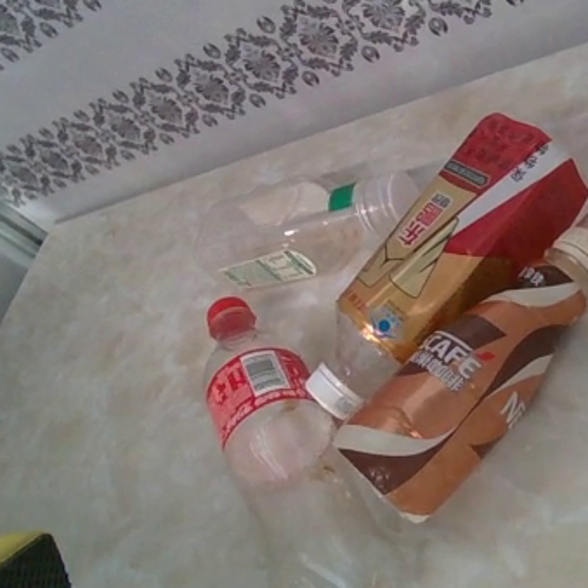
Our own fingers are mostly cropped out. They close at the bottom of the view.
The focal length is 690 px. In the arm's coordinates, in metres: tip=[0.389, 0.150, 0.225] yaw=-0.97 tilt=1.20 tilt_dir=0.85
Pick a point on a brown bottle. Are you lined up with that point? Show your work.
Brown bottle: pixel (457, 387)
Going straight down, the gripper lands: below the image
Error right in the image: about -0.064 m
Error up in the image: about 0.131 m
Image right, in the arm's axes = (cos(yaw), sin(yaw)) = (cos(-0.97), sin(-0.97)) = (0.565, -0.825)
Image up, in the arm's axes = (-sin(yaw), cos(yaw)) = (0.825, 0.565)
Move = error right * image right + error up * image up = -0.064 * (0.565, -0.825) + 0.131 * (0.825, 0.565) = (0.072, 0.127) m
Target = tip + move = (0.389, 0.150) + (0.072, 0.127) = (0.461, 0.277) m
Length of the move = sqrt(0.072^2 + 0.127^2) = 0.146 m
Lined up (within 0.02 m)? 0.146 >= 0.02, so no
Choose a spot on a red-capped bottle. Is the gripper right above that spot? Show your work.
Red-capped bottle: pixel (257, 396)
Going straight down, the gripper lands: below the image
Error right in the image: about -0.178 m
Error up in the image: about 0.160 m
Image right, in the arm's axes = (cos(yaw), sin(yaw)) = (cos(-0.97), sin(-0.97)) = (0.565, -0.825)
Image up, in the arm's axes = (-sin(yaw), cos(yaw)) = (0.825, 0.565)
Move = error right * image right + error up * image up = -0.178 * (0.565, -0.825) + 0.160 * (0.825, 0.565) = (0.031, 0.237) m
Target = tip + move = (0.389, 0.150) + (0.031, 0.237) = (0.420, 0.387) m
Length of the move = sqrt(0.031^2 + 0.237^2) = 0.239 m
Lined up (within 0.02 m)? 0.239 >= 0.02, so no
